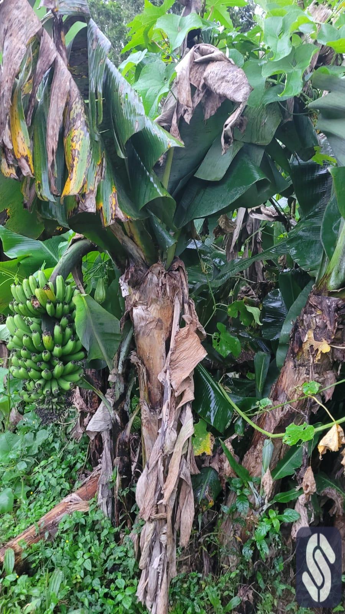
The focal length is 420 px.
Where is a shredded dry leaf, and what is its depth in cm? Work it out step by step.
Position in the image: (207, 89)
Edge pixels: (170, 132), (229, 60)
Size in pixels = sqrt((229 - 170)^2 + (132 - 60)^2) = 93 px
Real size ≈ 33.8 cm
Depth = focal length * real size / size in pixels = 420 * 33.8 / 93 = 152.6 cm
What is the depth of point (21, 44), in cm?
134.0
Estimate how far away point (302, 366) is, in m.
1.896
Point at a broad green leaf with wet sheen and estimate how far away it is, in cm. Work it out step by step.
Position in the image: (96, 330)
Edge pixels: (81, 294), (112, 368)
Size in pixels = sqrt((112 - 81)^2 + (368 - 294)^2) = 80 px
Real size ≈ 38.5 cm
Depth = focal length * real size / size in pixels = 420 * 38.5 / 80 = 202.1 cm
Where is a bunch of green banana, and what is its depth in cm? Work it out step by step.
Position in the image: (44, 345)
Edge pixels: (39, 271), (49, 406)
Size in pixels = sqrt((49 - 39)^2 + (406 - 271)^2) = 135 px
Real size ≈ 61.0 cm
Depth = focal length * real size / size in pixels = 420 * 61.0 / 135 = 189.8 cm
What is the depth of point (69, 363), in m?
1.924
